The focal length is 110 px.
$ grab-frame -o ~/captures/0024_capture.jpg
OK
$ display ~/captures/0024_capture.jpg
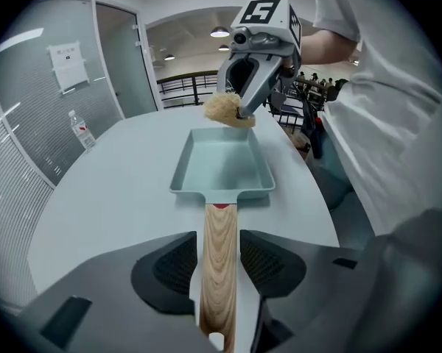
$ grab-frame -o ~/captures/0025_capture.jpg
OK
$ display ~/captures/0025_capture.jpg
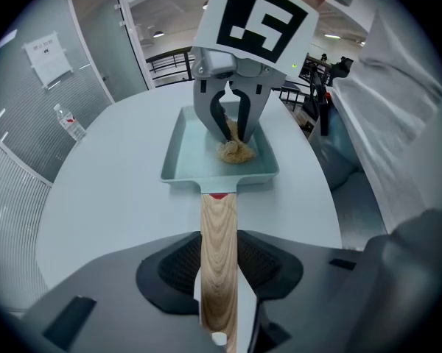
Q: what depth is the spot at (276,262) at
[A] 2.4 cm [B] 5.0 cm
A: B
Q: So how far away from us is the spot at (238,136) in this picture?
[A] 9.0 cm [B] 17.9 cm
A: B
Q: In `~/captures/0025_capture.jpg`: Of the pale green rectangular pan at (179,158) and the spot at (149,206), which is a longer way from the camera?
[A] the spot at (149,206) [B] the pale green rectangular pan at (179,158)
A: B
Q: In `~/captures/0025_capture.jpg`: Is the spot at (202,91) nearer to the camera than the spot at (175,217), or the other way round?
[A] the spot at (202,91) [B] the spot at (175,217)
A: A
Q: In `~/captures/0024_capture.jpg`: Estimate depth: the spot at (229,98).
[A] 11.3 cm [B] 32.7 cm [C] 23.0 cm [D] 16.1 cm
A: A
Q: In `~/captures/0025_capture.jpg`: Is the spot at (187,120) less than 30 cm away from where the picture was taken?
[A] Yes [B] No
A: A
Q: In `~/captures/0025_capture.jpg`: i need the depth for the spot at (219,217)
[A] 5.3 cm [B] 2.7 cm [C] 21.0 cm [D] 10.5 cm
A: D
